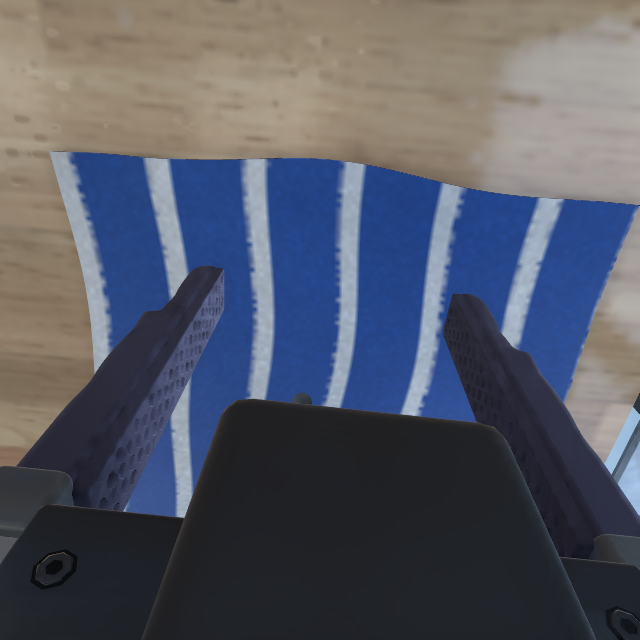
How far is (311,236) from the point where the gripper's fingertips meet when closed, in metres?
0.093

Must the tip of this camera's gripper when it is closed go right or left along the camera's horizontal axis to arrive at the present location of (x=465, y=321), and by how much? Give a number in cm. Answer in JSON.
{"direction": "right", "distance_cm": 4.0}

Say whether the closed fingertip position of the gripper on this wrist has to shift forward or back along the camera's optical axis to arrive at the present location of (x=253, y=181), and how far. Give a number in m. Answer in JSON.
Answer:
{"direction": "forward", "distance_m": 0.071}

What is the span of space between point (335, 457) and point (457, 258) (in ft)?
0.749

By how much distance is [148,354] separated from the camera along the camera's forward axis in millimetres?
111

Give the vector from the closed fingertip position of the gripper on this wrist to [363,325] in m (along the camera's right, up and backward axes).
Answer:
(0.020, -0.010, -0.108)

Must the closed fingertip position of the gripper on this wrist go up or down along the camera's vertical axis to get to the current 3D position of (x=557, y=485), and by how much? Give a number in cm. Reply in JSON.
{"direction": "down", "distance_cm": 3.8}

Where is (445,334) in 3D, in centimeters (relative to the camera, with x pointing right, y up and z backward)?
(4.5, -0.5, -16.6)

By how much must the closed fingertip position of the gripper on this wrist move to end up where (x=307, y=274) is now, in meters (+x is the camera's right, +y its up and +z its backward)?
(-0.013, 0.019, -0.094)

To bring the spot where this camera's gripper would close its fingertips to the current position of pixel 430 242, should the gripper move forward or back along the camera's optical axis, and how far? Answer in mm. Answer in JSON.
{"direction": "forward", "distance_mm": 82}

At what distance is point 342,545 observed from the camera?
36 millimetres

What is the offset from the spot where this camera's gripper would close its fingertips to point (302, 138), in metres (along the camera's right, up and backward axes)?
(-0.015, 0.083, -0.061)

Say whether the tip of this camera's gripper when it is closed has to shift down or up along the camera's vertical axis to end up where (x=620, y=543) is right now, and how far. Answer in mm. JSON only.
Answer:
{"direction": "down", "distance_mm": 43}

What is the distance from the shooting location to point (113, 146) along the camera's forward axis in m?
0.235

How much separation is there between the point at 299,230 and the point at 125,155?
9.6cm

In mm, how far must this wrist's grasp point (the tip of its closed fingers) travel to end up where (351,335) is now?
114

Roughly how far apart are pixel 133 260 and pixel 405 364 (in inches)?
6.79

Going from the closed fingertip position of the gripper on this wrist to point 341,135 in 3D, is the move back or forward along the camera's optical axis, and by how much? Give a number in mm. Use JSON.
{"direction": "forward", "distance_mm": 60}

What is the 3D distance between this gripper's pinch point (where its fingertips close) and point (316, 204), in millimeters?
93

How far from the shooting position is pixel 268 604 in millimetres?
31
